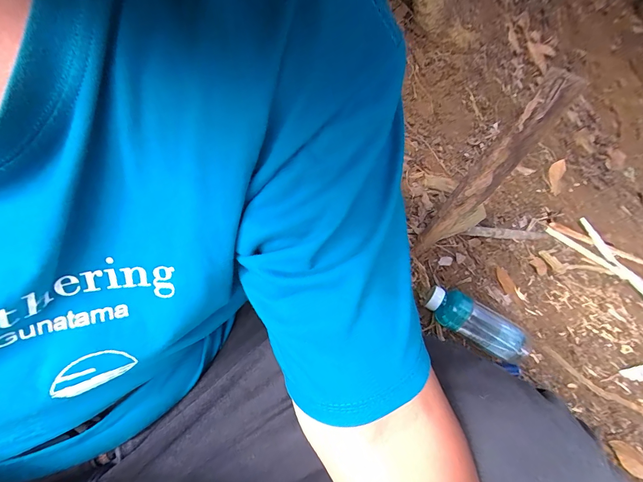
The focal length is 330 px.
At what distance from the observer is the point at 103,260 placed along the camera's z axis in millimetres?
175

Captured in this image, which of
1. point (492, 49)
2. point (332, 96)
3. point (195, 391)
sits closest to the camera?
point (332, 96)

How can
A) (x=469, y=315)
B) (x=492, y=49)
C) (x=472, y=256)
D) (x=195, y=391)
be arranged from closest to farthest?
1. (x=195, y=391)
2. (x=469, y=315)
3. (x=472, y=256)
4. (x=492, y=49)

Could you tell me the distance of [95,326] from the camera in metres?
0.183

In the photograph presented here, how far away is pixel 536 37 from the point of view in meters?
1.612

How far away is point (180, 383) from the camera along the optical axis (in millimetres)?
271

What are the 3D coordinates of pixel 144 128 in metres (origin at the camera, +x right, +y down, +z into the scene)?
(-0.080, -0.051, 0.148)

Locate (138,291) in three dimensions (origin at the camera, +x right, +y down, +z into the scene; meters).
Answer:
(-0.102, 0.028, 0.184)

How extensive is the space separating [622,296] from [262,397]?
1.122 m

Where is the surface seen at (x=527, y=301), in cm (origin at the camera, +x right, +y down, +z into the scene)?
(49.1, 14.6, 78.5)

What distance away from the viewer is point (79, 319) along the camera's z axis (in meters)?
0.178

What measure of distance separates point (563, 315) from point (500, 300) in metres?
0.203

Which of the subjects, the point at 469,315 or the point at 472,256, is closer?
the point at 469,315

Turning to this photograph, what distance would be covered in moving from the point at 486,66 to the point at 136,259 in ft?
4.616

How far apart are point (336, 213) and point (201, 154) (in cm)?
6.8

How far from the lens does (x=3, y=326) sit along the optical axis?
0.157 metres

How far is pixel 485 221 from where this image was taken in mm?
873

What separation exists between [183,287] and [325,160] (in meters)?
0.104

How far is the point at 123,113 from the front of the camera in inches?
5.63

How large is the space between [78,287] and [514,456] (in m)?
0.302

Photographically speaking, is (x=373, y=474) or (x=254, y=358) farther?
(x=254, y=358)

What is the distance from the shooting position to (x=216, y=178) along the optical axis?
0.500 ft

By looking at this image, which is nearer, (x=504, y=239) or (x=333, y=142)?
(x=333, y=142)
